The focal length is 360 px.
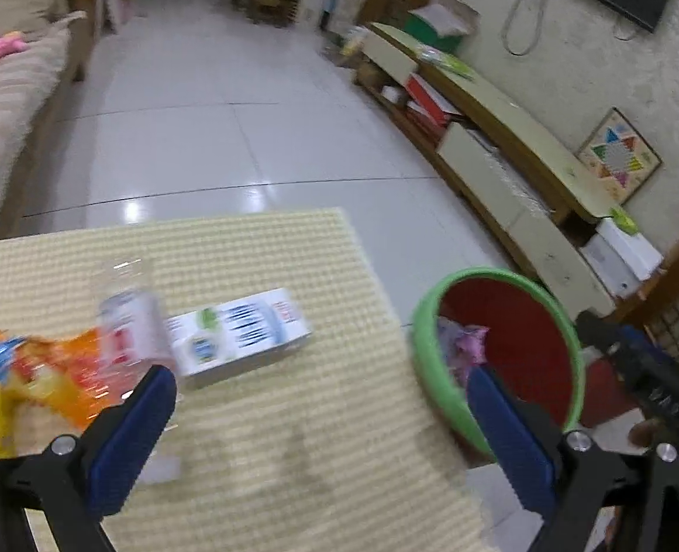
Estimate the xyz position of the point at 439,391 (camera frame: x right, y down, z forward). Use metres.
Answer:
(0.089, 0.102, 0.299)

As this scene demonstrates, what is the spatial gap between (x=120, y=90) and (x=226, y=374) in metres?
1.640

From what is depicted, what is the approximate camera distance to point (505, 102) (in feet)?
4.318

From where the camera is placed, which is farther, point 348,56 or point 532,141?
point 348,56

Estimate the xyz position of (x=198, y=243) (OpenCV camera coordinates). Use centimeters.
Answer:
(-14.7, -3.3, 35.4)

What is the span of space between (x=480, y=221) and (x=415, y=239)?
1.284 ft

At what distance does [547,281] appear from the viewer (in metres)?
1.097

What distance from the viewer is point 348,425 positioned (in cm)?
28.8

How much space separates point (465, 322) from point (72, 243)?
0.499 meters

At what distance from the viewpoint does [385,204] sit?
4.050 feet

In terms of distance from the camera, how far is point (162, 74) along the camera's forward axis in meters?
1.445

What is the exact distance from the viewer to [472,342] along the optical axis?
0.438 metres

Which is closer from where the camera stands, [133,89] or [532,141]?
[532,141]

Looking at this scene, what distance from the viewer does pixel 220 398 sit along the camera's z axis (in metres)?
0.269

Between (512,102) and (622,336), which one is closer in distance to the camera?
(622,336)

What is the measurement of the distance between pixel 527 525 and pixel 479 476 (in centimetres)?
21.8

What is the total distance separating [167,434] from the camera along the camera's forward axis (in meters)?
0.236

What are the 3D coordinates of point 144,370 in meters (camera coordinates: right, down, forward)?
(-0.130, 0.065, 0.210)

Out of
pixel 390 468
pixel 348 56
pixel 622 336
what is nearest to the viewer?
pixel 622 336

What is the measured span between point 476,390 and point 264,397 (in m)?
0.216

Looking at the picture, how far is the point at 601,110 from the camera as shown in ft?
3.470

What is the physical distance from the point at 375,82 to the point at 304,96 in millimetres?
412

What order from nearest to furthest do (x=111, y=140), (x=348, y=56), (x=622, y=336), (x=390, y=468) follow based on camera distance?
(x=622, y=336)
(x=390, y=468)
(x=111, y=140)
(x=348, y=56)
